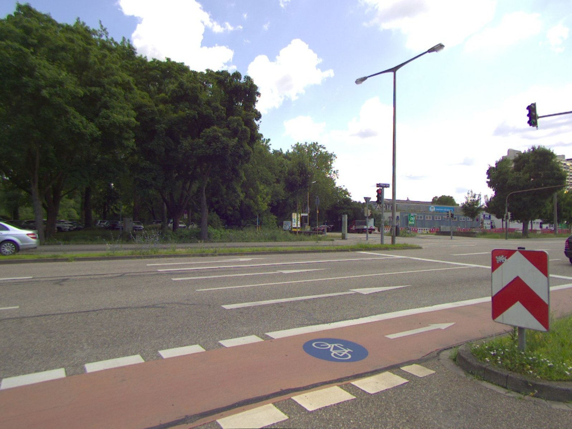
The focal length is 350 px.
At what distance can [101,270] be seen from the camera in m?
8.95

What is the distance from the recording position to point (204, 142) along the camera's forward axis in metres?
21.9

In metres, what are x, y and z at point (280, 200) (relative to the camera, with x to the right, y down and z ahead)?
(-1.26, -2.62, 70.54)

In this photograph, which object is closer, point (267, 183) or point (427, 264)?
point (427, 264)

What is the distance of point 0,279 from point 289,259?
26.2ft

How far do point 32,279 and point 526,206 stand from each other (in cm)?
5595

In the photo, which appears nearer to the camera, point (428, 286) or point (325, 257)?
point (428, 286)

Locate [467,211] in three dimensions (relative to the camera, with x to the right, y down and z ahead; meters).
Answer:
(29.06, -0.53, 58.33)

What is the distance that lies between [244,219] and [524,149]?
136 ft

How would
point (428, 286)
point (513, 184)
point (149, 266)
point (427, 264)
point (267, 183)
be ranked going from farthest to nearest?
point (267, 183) → point (513, 184) → point (427, 264) → point (149, 266) → point (428, 286)

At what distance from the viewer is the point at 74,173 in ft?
66.9

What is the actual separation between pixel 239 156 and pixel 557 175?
4466 centimetres

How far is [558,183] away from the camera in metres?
47.4

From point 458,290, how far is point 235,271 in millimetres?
5256

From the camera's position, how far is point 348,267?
10774 mm

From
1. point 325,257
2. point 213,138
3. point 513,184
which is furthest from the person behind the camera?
point 513,184

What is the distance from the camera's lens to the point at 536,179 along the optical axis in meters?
48.4

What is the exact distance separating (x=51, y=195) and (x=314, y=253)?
2369 centimetres

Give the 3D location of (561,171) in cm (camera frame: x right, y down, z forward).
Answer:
(3490, -531, 4683)

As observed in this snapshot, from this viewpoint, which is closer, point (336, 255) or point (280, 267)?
point (280, 267)

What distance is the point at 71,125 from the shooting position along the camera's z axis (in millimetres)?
17611

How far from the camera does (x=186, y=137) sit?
73.7 ft

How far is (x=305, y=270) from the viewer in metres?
9.98
